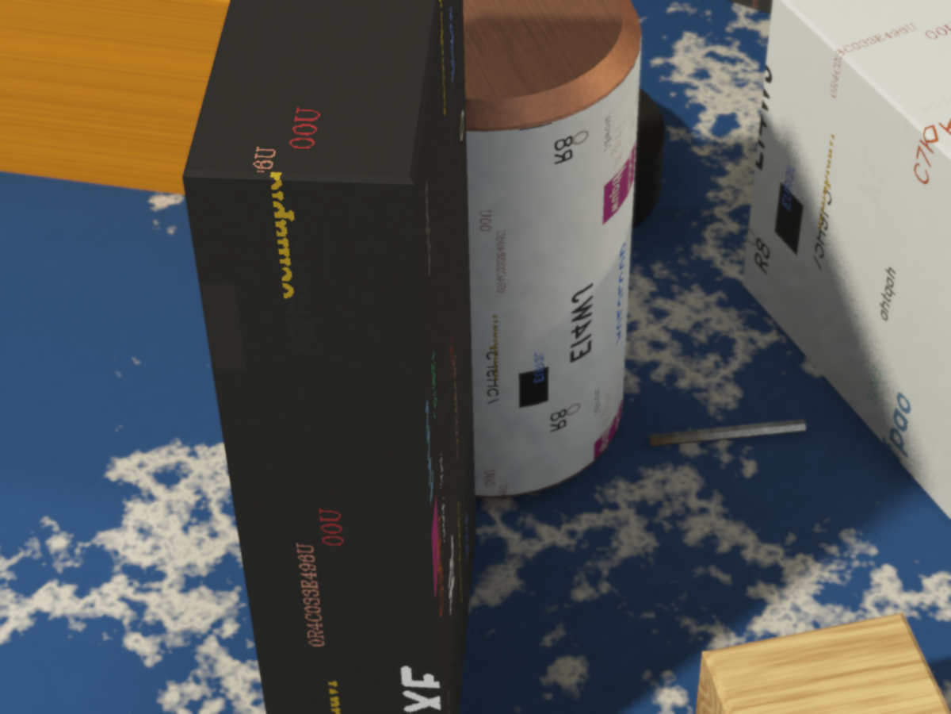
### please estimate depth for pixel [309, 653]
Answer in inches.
14.8 inches

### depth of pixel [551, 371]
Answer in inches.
18.0 inches

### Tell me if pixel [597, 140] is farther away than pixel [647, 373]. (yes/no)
no

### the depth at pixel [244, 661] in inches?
18.0 inches

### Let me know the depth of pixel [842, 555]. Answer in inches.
18.7 inches

